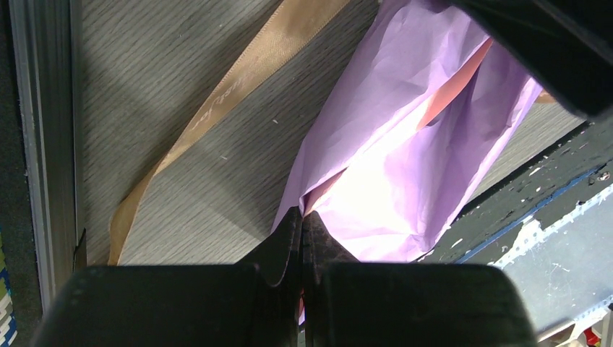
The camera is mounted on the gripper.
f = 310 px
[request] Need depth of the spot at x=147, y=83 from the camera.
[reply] 14.1cm
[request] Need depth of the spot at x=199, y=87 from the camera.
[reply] 14.9cm
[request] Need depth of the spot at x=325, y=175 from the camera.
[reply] 12.1cm
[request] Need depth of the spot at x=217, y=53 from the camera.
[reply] 14.3cm
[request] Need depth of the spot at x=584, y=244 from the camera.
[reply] 38.5cm
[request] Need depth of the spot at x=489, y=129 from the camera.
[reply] 14.3cm
